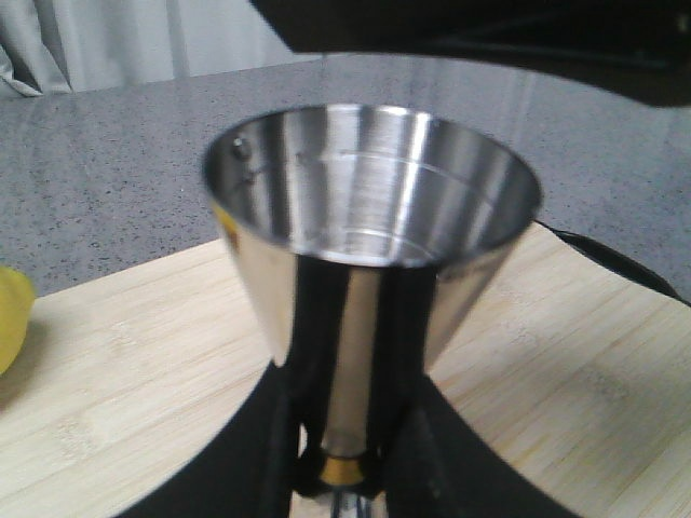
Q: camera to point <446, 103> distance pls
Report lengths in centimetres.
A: ~56.5 centimetres
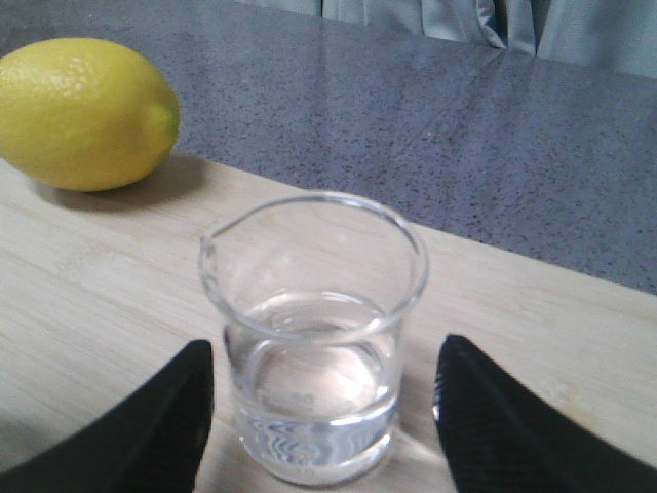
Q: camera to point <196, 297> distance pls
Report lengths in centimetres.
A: ~18.3 centimetres
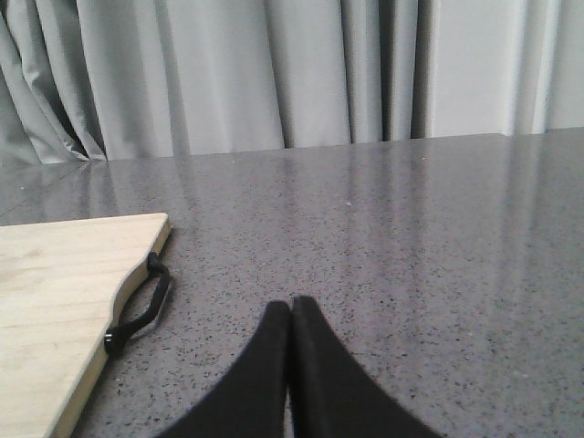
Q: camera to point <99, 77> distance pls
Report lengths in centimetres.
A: ~68.9 centimetres
